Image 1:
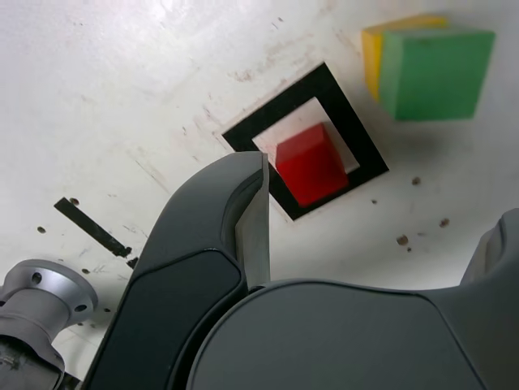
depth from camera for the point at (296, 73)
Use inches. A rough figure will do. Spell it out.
nine inches
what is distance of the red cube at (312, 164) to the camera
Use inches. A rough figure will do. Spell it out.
eight inches
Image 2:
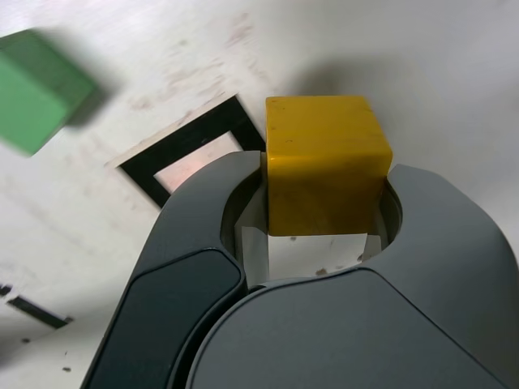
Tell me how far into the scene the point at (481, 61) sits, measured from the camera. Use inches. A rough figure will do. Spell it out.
seven inches
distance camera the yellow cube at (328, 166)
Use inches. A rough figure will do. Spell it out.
four inches
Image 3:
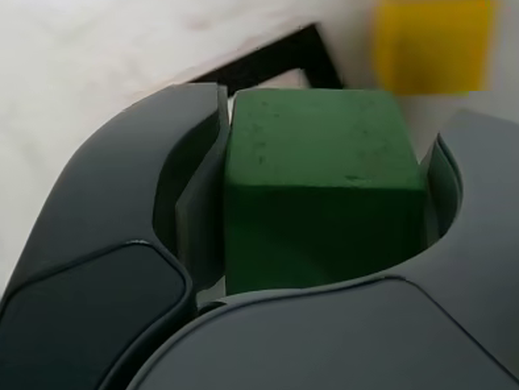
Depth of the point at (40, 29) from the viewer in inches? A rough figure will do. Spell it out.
ten inches
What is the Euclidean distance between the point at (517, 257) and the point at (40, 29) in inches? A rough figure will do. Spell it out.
nine inches
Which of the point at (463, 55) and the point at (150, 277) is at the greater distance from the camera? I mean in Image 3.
the point at (463, 55)
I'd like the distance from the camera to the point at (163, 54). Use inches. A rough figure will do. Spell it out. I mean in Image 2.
seven inches
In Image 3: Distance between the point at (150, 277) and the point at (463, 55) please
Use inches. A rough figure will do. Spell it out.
seven inches
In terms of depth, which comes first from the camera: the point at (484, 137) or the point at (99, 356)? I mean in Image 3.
the point at (99, 356)
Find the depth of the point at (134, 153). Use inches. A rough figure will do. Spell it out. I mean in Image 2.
eight inches
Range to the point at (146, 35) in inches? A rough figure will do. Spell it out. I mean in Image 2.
seven inches
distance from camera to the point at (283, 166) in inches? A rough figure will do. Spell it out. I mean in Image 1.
nine inches
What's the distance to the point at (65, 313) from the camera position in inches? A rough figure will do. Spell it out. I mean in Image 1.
fourteen inches
